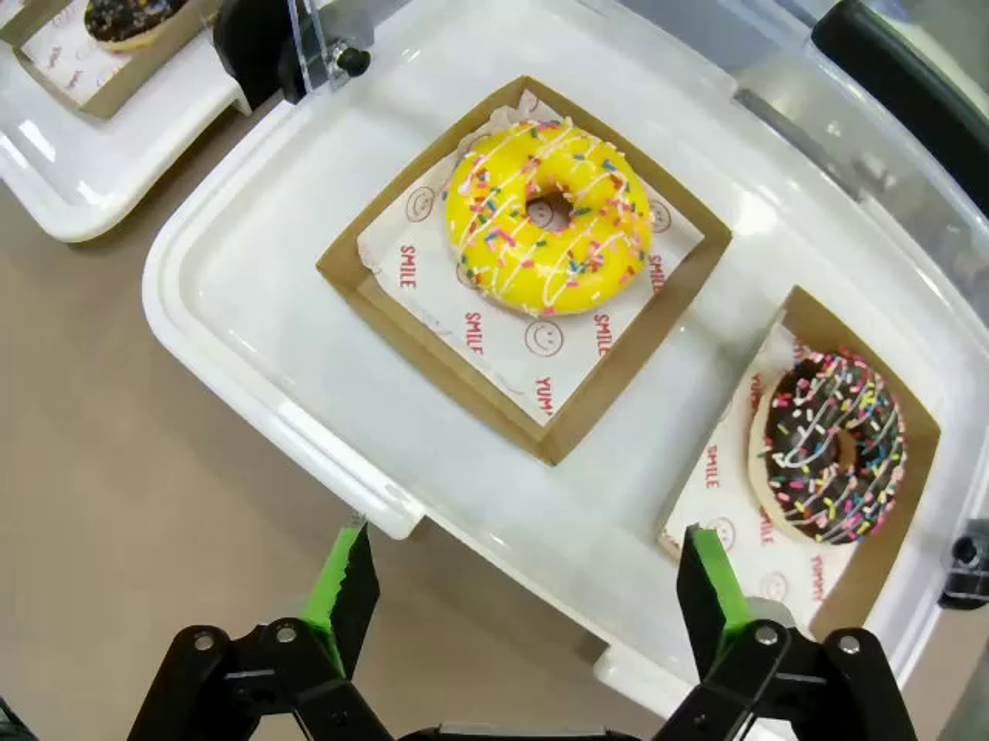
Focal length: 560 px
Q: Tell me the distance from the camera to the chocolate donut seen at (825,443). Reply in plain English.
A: I'd estimate 22.0 cm.
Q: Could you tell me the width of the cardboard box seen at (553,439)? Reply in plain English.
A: Somewhere near 13.5 cm.
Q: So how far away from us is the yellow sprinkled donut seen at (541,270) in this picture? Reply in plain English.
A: 22.8 cm from the camera.
